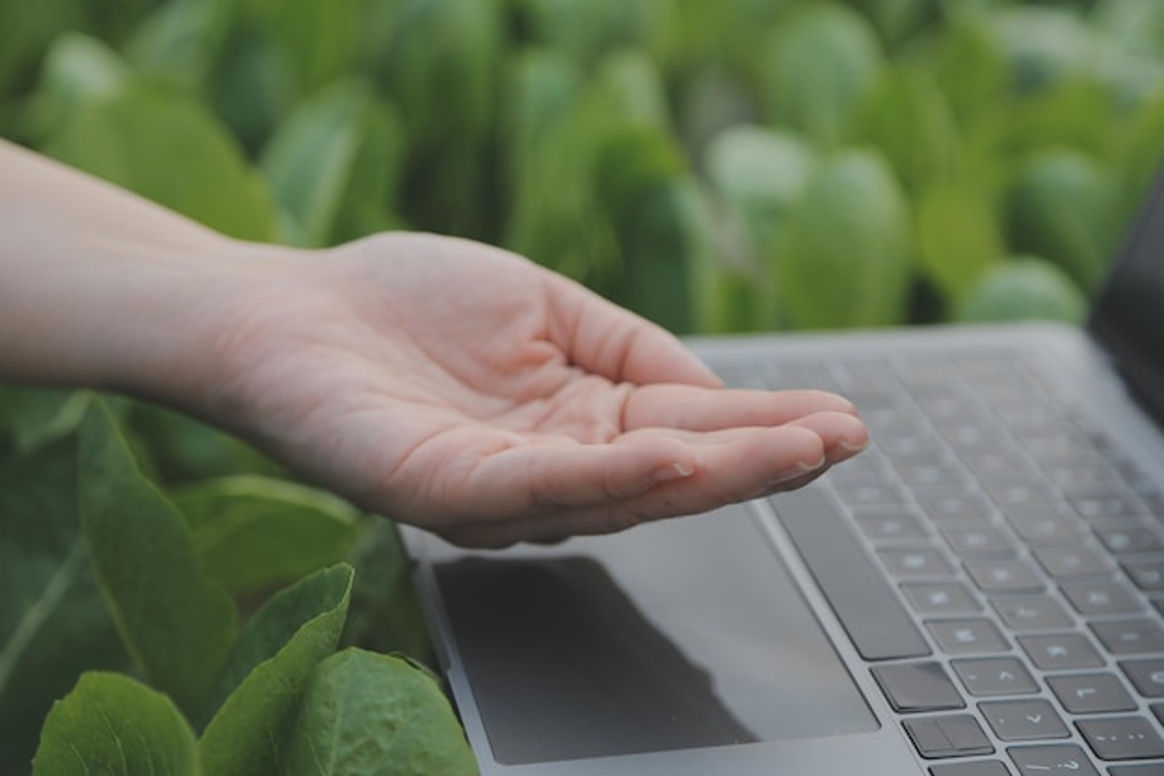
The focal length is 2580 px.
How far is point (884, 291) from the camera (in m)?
0.739
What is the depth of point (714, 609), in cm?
55.0
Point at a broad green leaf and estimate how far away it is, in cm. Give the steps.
Location: (149, 570)
Opposite edges: (90, 410), (205, 696)
Size in pixels = sqrt((205 - 90)^2 + (696 - 410)^2) = 308 px
True size: about 6.6 cm
Depth = focal length * true size / size in pixels = 2580 * 6.6 / 308 = 55.3 cm
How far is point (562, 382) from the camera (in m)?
0.586
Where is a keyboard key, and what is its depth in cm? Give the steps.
Location: (848, 577)
Opposite edges: (789, 494), (904, 655)
Size in pixels = sqrt((904 - 789)^2 + (655 - 494)^2) = 198 px
True size: about 4.4 cm
Depth = focal length * true size / size in pixels = 2580 * 4.4 / 198 = 57.3 cm
